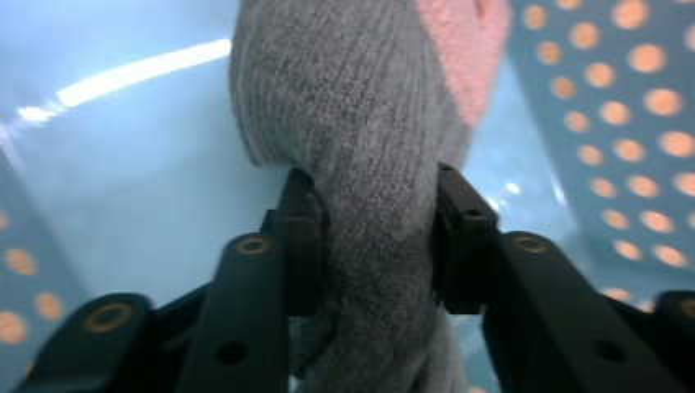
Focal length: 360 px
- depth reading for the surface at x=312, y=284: 8.0 cm
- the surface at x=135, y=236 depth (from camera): 15.5 cm
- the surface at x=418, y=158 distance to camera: 8.3 cm
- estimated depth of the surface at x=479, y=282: 8.3 cm
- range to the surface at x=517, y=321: 6.4 cm
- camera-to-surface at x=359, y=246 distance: 8.2 cm
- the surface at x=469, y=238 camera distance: 7.9 cm
